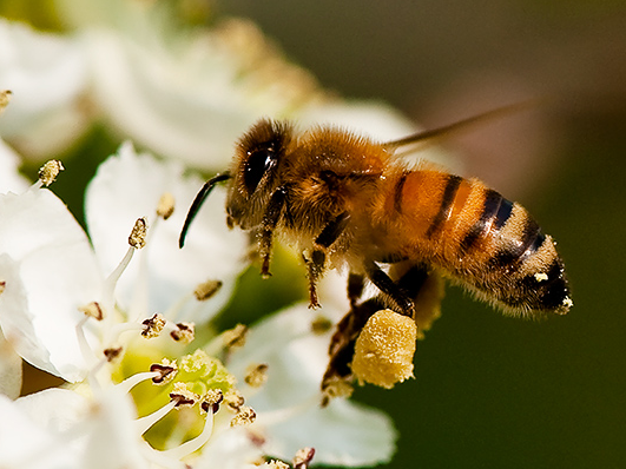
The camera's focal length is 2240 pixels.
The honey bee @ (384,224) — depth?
From the viewpoint of this photo, the honey bee @ (384,224) is 0.09 m away.
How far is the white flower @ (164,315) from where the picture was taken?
The camera is separated from the white flower @ (164,315) by 0.08 m.
